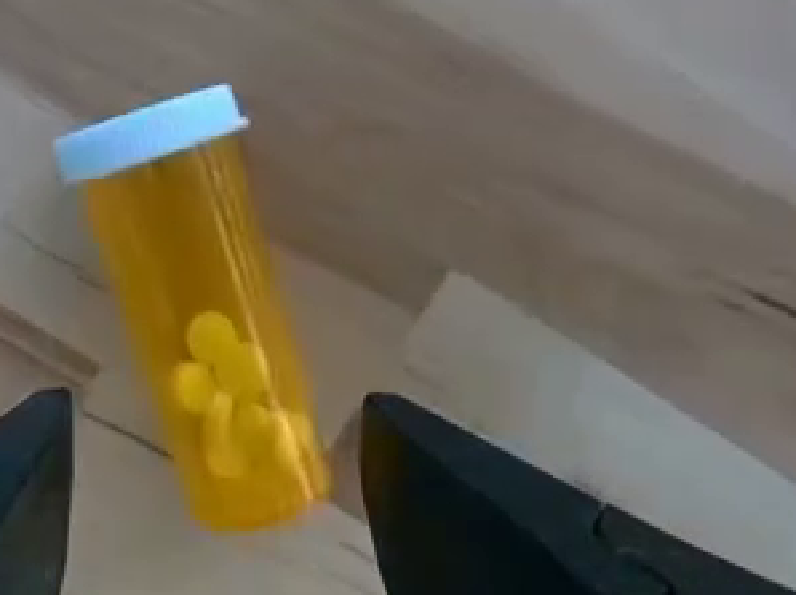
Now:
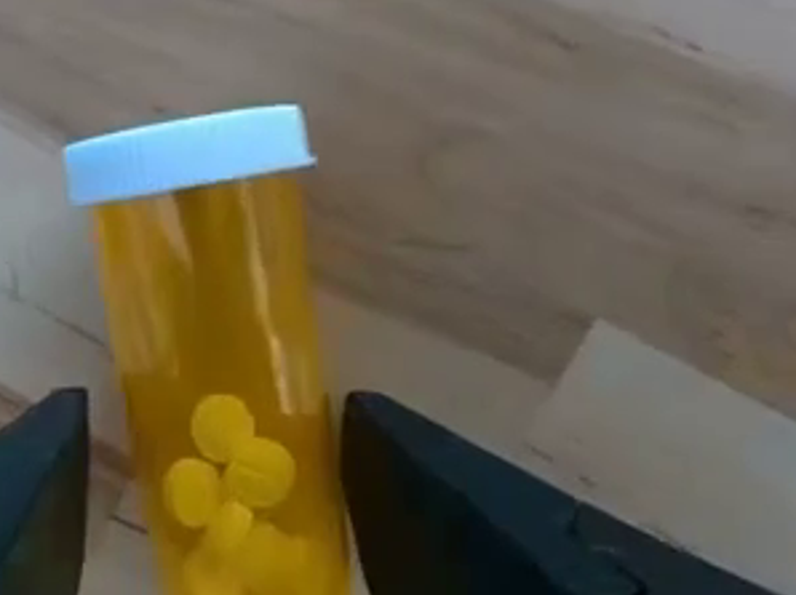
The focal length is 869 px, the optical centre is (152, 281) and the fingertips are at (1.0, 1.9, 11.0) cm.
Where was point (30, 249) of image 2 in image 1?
[21, 192]
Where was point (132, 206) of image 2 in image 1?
[123, 176]
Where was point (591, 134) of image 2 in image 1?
[457, 132]
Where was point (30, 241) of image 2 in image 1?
[23, 186]
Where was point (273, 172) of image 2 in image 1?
[219, 137]
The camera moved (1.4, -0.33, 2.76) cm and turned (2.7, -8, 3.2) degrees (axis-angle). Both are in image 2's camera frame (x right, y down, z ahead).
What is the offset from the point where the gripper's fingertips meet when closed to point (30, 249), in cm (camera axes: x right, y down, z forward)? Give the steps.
In image 1: (21, 192)
Lens distortion: small
With the camera's turn undone = (21, 192) rotated by (-2.7, 8, -3.2) degrees = (140, 238)
Disparity in x = 140 - 30 = 110 px
Pixels from centre = 140 - 152 = -12 px
Depth = (focal length × move right - pixels from centre × move ahead) / disparity = (869 × 1.4 - (-12) × 2.76) / 110 = (1216.6 - (-33.12)) / 110 = 1249.72 / 110 = 11.4 cm
Right of the camera = (x - centre x) × depth / focal length = (30 - 152) × 11.4 / 869 = -1.6 cm
Down from the camera = (y - centre y) × depth / focal length = (249 - 281) × 11.4 / 869 = -0.4 cm
From the fingertips = (right, down, depth) - fingertips = (-1.6, -0.4, 11.4) - (1.0, 1.9, 11.0) = (-2.6, -2.3, 0.4) cm
Between the fingers? no
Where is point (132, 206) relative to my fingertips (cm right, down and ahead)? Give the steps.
In image 1: (123, 176)
Lens distortion: small
With the camera's turn undone = (123, 176) rotated by (-2.7, 8, -3.2) degrees = (240, 215)
Disparity in x = 240 - 132 = 108 px
Pixels from centre = 240 - 152 = 88 px
Depth = (focal length × move right - pixels from centre × move ahead) / disparity = (869 × 1.4 - 88 × 2.76) / 108 = (1216.6 - 242.88) / 108 = 973.72 / 108 = 9.0 cm
Right of the camera = (x - centre x) × depth / focal length = (132 - 152) × 9.0 / 869 = -0.2 cm
Down from the camera = (y - centre y) × depth / focal length = (206 - 281) × 9.0 / 869 = -0.8 cm
From the fingertips = (right, down, depth) - fingertips = (-0.2, -0.8, 9.0) - (1.0, 1.9, 11.0) = (-1.2, -2.7, -2.0) cm
Between the fingers? no
